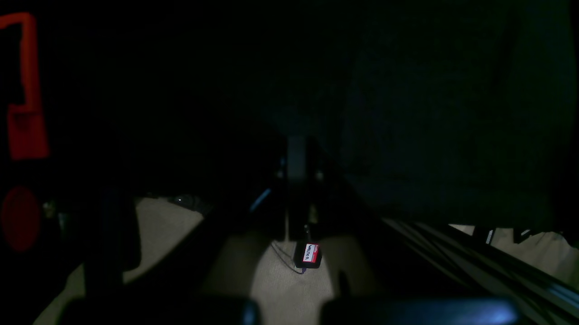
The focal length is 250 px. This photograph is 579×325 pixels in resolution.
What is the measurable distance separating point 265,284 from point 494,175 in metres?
0.958

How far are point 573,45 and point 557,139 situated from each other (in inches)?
2.40

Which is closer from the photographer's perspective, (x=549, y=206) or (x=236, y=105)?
(x=236, y=105)

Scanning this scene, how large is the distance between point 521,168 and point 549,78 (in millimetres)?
59

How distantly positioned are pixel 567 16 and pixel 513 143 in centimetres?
8.5

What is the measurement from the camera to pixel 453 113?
141 millimetres

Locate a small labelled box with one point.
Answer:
(307, 254)

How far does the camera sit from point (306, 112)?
0.393 feet

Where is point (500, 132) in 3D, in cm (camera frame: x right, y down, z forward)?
(12.9, -2.1, 15.2)

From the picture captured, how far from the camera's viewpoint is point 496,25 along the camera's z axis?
0.447 ft

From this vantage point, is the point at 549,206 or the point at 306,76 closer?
the point at 306,76

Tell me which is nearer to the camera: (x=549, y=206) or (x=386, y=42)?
(x=386, y=42)

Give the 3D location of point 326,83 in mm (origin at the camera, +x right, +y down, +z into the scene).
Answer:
(16, -40, 119)

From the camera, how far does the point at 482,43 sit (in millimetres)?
136

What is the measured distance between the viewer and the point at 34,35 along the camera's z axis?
89 millimetres

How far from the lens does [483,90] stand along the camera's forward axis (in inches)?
5.61

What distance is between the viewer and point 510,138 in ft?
0.509

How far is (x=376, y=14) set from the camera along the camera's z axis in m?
0.118
